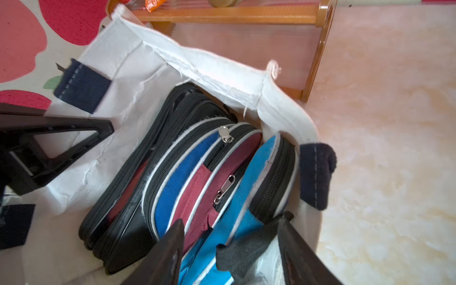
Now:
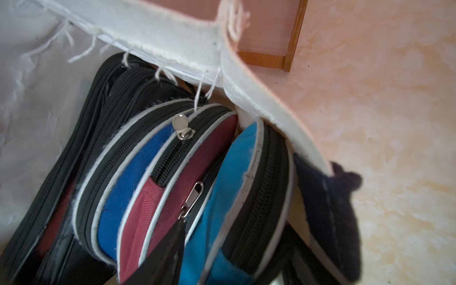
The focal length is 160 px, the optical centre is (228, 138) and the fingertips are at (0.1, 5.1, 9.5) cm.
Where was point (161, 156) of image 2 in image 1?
[211, 151]
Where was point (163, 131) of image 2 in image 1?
[212, 136]
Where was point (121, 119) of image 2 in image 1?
[181, 126]
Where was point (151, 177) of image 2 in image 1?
[204, 163]
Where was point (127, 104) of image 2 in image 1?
[187, 117]
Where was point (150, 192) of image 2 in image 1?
[202, 173]
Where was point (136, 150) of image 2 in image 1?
[192, 147]
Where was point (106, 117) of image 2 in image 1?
[172, 124]
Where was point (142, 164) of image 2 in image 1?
[196, 157]
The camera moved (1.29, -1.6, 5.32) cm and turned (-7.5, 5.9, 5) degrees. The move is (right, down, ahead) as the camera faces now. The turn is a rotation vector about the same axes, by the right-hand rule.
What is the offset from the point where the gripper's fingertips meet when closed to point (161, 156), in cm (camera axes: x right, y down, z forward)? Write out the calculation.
Same point in image 1: (211, 151)
Lens distortion: small
With the camera's turn undone = (211, 151) rotated by (7.5, -5.9, -5) degrees = (194, 132)
Parallax in x = 194 - 161 = 33 px
Pixels from centre = 194 - 228 = -34 px
Depth = (focal length * move right - pixels from centre * move ahead) / parallax = (160 * 1.29 - (-34) * 5.32) / 33 = (206.4 - (-180.88)) / 33 = 387.28 / 33 = 11.7 cm
Right of the camera = (x - centre x) * depth / focal length = (161 - 228) * 11.7 / 160 = -4.9 cm
Down from the camera = (y - centre y) * depth / focal length = (156 - 138) * 11.7 / 160 = 1.3 cm
From the fingertips = (right, down, depth) - fingertips = (-4.9, 1.3, 11.7) - (0.1, 5.1, 9.5) = (-5.0, -3.8, 2.2) cm
Between the fingers? no
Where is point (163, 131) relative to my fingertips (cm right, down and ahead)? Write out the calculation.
Same point in image 1: (212, 136)
Lens distortion: small
With the camera's turn undone = (212, 136) rotated by (7.5, -5.9, -5) degrees = (194, 117)
Parallax in x = 194 - 163 = 31 px
Pixels from centre = 194 - 228 = -34 px
Depth = (focal length * move right - pixels from centre * move ahead) / parallax = (160 * 1.29 - (-34) * 5.32) / 31 = (206.4 - (-180.88)) / 31 = 387.28 / 31 = 12.5 cm
Right of the camera = (x - centre x) * depth / focal length = (163 - 228) * 12.5 / 160 = -5.1 cm
Down from the camera = (y - centre y) * depth / focal length = (131 - 138) * 12.5 / 160 = -0.5 cm
From the fingertips = (right, down, depth) - fingertips = (-5.1, -0.5, 12.5) - (0.1, 5.1, 9.5) = (-5.2, -5.6, 3.0) cm
Between the fingers? no
